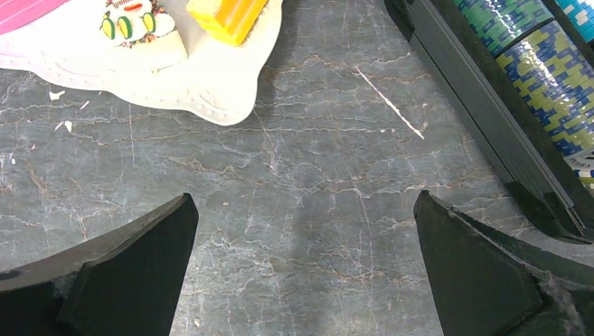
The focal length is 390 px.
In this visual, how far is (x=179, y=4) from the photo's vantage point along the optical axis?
0.279m

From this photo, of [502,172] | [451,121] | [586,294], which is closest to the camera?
[586,294]

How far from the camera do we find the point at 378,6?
27.9 cm

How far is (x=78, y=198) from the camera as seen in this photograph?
0.855 feet

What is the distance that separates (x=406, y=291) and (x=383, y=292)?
0.046ft

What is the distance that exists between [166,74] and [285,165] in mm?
101

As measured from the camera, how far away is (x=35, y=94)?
0.275m

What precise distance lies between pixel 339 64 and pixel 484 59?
0.095m

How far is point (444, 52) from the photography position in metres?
0.231

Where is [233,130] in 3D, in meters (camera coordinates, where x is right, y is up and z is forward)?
(-0.042, 0.025, 0.265)

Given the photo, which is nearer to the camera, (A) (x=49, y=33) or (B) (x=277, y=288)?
(B) (x=277, y=288)

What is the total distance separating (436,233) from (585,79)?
0.465 feet

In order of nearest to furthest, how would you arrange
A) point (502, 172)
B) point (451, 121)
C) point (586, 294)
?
point (586, 294), point (502, 172), point (451, 121)

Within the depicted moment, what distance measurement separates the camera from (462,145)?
0.258m

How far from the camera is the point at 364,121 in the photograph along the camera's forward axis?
26.4cm

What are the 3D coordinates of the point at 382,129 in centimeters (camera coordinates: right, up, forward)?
(5.8, 2.6, 26.2)

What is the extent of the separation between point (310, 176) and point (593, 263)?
0.619 feet

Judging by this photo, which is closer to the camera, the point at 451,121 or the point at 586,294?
the point at 586,294

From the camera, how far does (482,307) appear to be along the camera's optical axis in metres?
0.093

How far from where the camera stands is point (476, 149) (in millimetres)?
258

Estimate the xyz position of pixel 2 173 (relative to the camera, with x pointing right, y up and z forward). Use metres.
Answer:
(-0.197, -0.004, 0.265)

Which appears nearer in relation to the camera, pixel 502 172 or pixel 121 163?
pixel 502 172

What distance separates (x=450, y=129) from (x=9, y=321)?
0.834 ft
